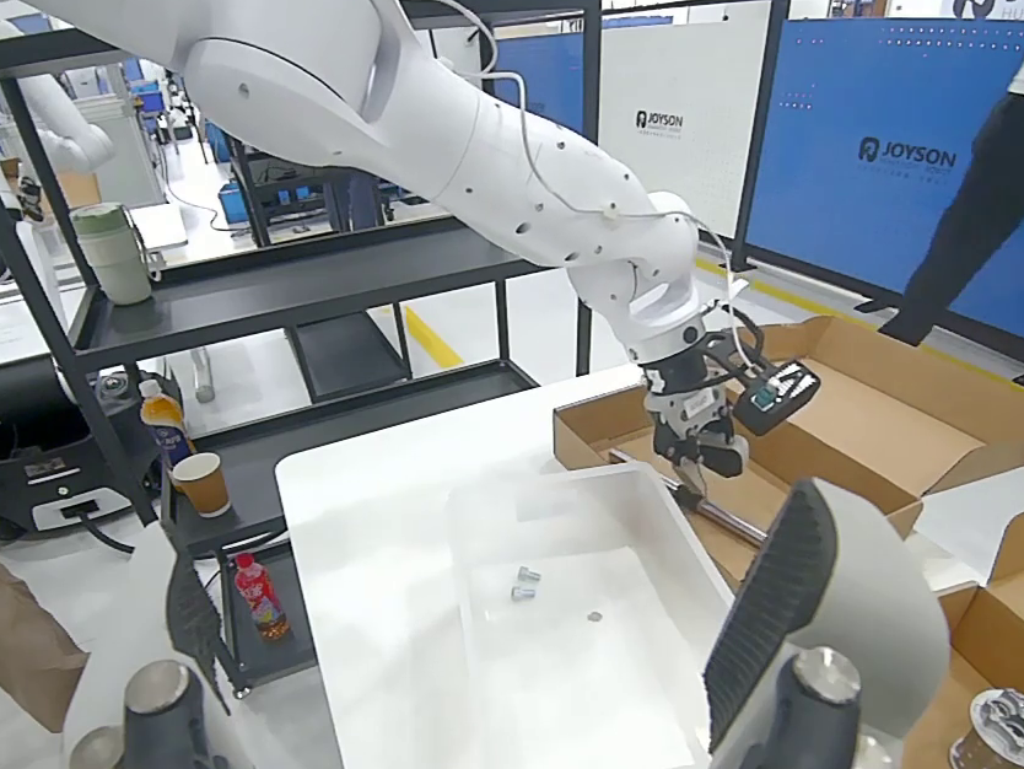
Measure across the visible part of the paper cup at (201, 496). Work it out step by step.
True span ≈ 11.9 cm
Edge pixels: (190, 456), (208, 518)
Span in the image = √((208 - 190)² + (518 - 456)²) = 65 px
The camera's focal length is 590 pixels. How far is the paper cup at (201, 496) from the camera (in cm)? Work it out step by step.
Depth = focal length · true span / span in the image = 590 · 11.9 / 65 = 108.0 cm
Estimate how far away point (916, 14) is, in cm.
205.4
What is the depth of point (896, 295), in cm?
225.6
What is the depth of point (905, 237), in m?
2.162
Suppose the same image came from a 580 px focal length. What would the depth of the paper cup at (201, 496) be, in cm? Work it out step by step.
Depth = focal length · true span / span in the image = 580 · 11.9 / 65 = 106.2 cm
